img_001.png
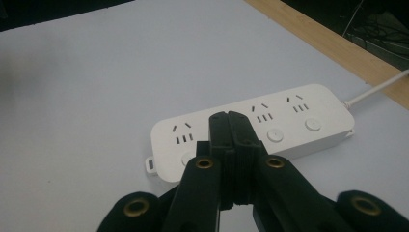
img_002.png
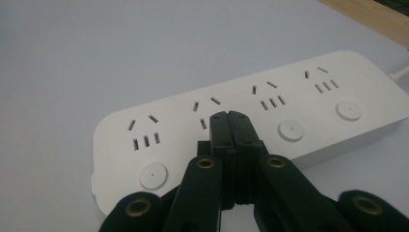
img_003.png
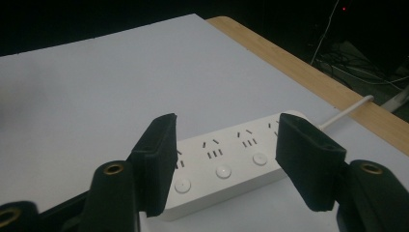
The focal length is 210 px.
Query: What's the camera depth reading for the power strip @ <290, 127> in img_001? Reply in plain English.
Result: Its depth is about 20.6cm.
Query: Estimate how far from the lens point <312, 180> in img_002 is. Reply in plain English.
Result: Roughly 14.2cm.
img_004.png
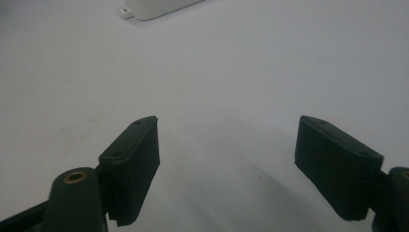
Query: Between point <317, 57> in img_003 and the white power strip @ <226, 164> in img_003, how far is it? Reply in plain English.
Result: roughly 192.1cm
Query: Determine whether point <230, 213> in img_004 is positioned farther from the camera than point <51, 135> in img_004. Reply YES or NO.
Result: NO.
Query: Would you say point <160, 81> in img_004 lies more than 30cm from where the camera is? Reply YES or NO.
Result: NO.
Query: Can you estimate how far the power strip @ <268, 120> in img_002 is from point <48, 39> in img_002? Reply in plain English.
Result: ~25.3cm
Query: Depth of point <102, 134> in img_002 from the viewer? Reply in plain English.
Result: It's roughly 12.7cm from the lens.
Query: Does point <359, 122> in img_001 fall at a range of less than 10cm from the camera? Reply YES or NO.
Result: NO.
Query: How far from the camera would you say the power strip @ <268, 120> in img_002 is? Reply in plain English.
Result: It's roughly 13.0cm from the lens.
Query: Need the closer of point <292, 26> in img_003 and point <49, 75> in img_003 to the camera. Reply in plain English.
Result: It's point <49, 75> in img_003.
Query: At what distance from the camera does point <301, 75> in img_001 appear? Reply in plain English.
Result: Maybe 29.4cm.
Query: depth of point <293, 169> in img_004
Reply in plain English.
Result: Roughly 11.9cm from the viewpoint.
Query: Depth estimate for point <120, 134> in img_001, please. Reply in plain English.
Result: 24.1cm or so.
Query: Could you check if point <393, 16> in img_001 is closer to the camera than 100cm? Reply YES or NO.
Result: NO.
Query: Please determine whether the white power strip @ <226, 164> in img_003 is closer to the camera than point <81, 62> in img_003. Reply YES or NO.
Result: YES.
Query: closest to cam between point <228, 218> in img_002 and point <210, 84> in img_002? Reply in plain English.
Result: Point <228, 218> in img_002.
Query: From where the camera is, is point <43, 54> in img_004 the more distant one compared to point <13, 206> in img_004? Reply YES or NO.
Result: YES.
